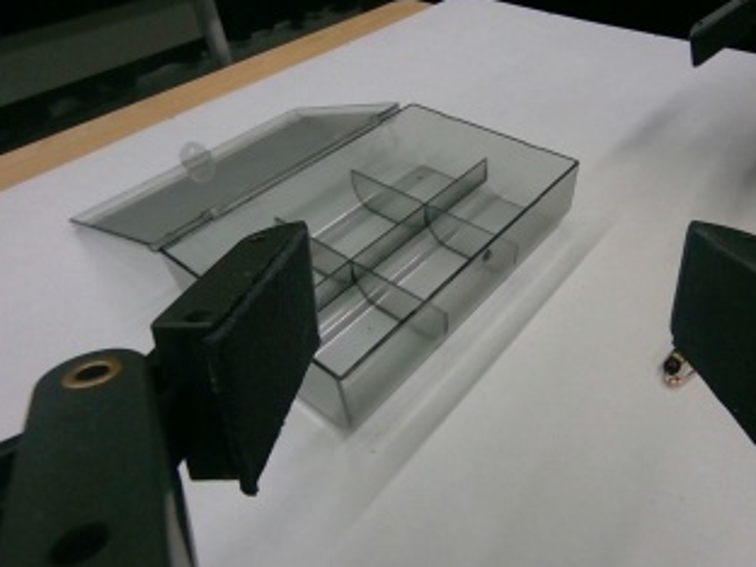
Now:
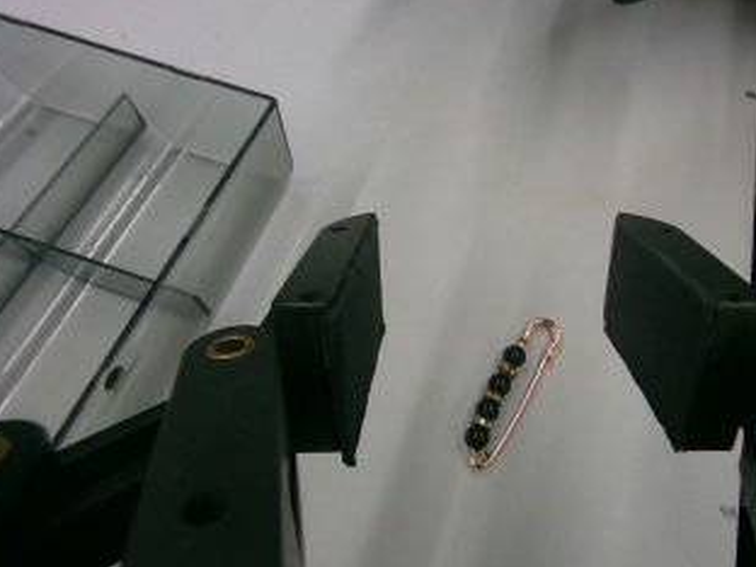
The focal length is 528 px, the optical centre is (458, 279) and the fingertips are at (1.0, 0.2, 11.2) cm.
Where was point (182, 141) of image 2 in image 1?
[504, 191]
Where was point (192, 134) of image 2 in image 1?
[512, 187]
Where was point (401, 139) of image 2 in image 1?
[634, 212]
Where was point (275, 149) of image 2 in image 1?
[562, 196]
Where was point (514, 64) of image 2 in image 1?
[721, 182]
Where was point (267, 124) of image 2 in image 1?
[566, 177]
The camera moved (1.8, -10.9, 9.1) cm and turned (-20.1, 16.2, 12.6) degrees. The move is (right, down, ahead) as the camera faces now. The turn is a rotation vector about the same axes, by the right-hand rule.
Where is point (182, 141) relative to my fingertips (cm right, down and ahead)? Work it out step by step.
In image 1: (504, 191)
Lens distortion: small
With the camera's turn undone = (504, 191) rotated by (20.1, -16.2, -12.6) degrees = (302, -16)
Shift in y = -16 - 141 = -157 px
Pixels from centre = -16 - 279 = -295 px
Depth = (focal length * move down - pixels from centre * move ahead) / shift = (528 * (-10.9) - (-295) * 9.1) / (-157) = (-5755.2 - (-2684.5)) / (-157) = -3070.7 / (-157) = 19.6 cm
Right of the camera = (x - centre x) * depth / focal length = (182 - 458) * 19.6 / 528 = -10.2 cm
Down from the camera = (y - centre y) * depth / focal length = (141 - 279) * 19.6 / 528 = -5.1 cm
From the fingertips = (right, down, depth) - fingertips = (-10.2, -5.1, 19.6) - (1.0, 0.2, 11.2) = (-11.2, -5.3, 8.4) cm
If I closed now, would that point be between the fingertips? no
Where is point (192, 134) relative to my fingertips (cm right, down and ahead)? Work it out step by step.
In image 1: (512, 187)
Lens distortion: small
With the camera's turn undone = (512, 187) rotated by (20.1, -16.2, -12.6) degrees = (310, -23)
Shift in y = -23 - 134 = -157 px
Pixels from centre = -23 - 279 = -302 px
Depth = (focal length * move down - pixels from centre * move ahead) / shift = (528 * (-10.9) - (-302) * 9.1) / (-157) = (-5755.2 - (-2748.2)) / (-157) = -3007 / (-157) = 19.2 cm
Right of the camera = (x - centre x) * depth / focal length = (192 - 458) * 19.2 / 528 = -9.7 cm
Down from the camera = (y - centre y) * depth / focal length = (134 - 279) * 19.2 / 528 = -5.3 cm
From the fingertips = (right, down, depth) - fingertips = (-9.7, -5.3, 19.2) - (1.0, 0.2, 11.2) = (-10.7, -5.5, 8.0) cm
If I closed now, would that point be between the fingertips? no
